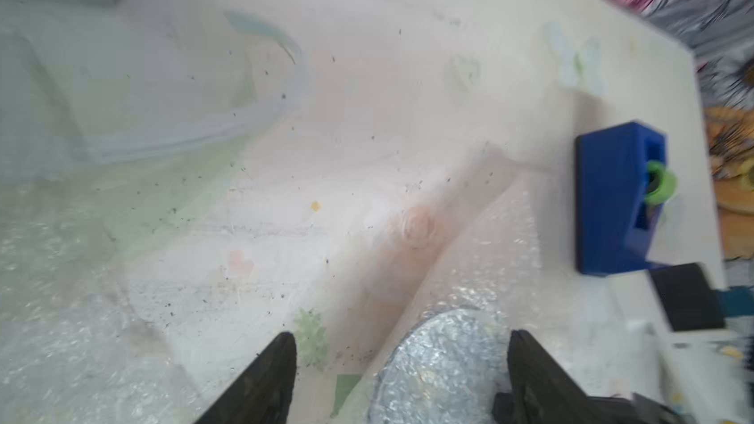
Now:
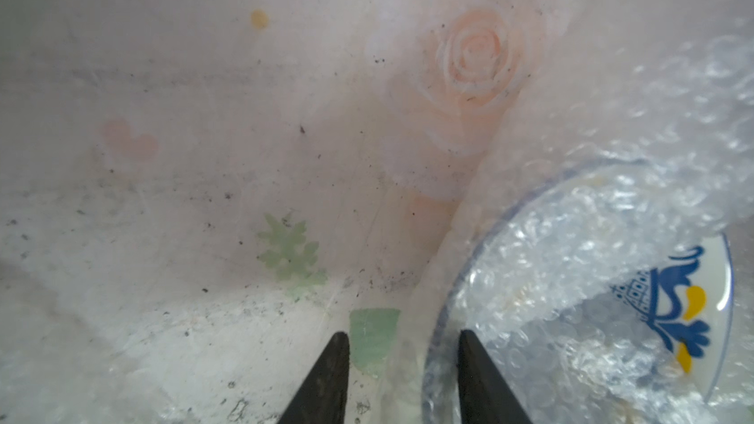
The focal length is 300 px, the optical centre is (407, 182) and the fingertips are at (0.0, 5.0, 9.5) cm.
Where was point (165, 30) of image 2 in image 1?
[271, 208]
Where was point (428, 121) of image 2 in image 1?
[392, 259]
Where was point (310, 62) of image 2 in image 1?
[336, 226]
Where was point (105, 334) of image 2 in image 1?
[194, 380]
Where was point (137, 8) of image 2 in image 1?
[261, 198]
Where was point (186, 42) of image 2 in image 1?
[279, 214]
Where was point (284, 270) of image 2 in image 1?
[304, 344]
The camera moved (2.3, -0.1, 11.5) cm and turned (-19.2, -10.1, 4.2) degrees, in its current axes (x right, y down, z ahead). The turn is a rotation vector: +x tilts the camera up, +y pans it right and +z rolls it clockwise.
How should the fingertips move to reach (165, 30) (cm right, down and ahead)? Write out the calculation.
Match in image 1: (271, 208)
Lens distortion: small
With the camera's turn undone = (271, 208) rotated by (19.2, 10.1, -4.2) degrees = (327, 115)
Parallax in x = 327 − 165 = 162 px
Pixels from centre = 327 − 407 = -80 px
Depth = (focal length × move right − pixels from centre × move ahead) / parallax = (300 × 2.3 − (-80) × 11.5) / 162 = (690 − (-920)) / 162 = 1610 / 162 = 9.9 cm
Right of the camera ≈ -8.1 cm
Down from the camera ≈ -4.7 cm
From the fingertips = (right, down, depth) − fingertips = (-8.1, -4.7, 9.9) − (0.0, 5.0, 9.5) = (-8.1, -9.7, 0.4) cm
If I closed now, would that point be between the fingertips? no
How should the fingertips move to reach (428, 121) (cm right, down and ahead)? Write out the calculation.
Match in image 1: (392, 259)
Lens distortion: small, but non-square pixels can throw off triangulation
Depth ≈ 12.4 cm
Right of the camera = (x − centre x) × depth / focal length = (428 − 407) × 12.4 / 300 = 0.9 cm
Down from the camera = (y − centre y) × depth / focal length = (121 − 182) × 12.4 / 300 = -2.5 cm
From the fingertips = (right, down, depth) − fingertips = (0.9, -2.5, 12.4) − (0.0, 5.0, 9.5) = (0.9, -7.5, 2.9) cm
If I closed now, would that point be between the fingertips? no
